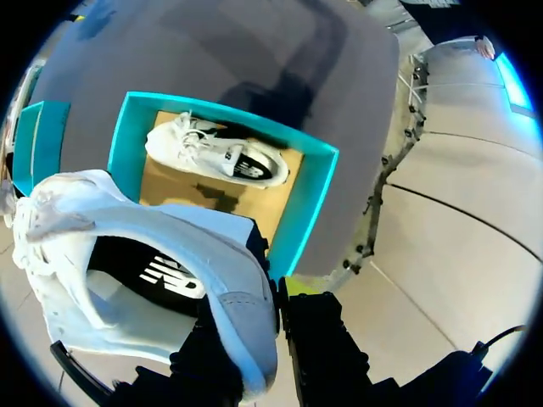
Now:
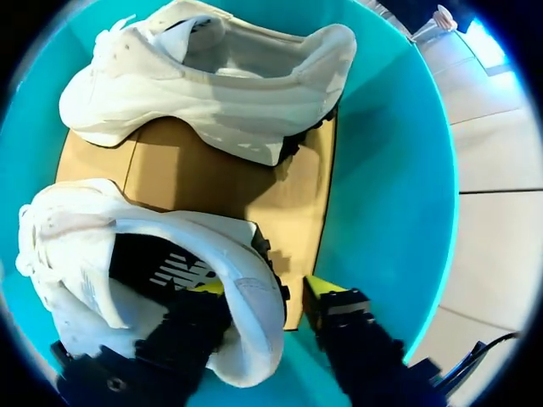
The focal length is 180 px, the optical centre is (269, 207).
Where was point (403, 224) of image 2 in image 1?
[297, 227]
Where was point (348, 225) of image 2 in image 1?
[288, 218]
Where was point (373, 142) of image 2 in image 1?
[304, 190]
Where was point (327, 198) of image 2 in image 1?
[287, 202]
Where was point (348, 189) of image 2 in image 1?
[292, 203]
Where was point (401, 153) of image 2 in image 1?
[306, 202]
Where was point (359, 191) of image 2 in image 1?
[294, 207]
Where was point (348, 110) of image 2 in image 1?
[306, 163]
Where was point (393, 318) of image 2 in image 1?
[288, 256]
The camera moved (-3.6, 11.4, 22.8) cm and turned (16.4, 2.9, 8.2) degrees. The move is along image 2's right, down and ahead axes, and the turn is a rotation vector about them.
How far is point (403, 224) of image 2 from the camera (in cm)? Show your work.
Same point in image 1: (297, 227)
Lens distortion: too large to triangulate
Depth by eye ≈ 9.0 cm
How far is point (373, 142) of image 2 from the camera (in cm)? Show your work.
Same point in image 1: (304, 190)
Lens distortion: too large to triangulate
Depth by eye ≈ 12.7 cm
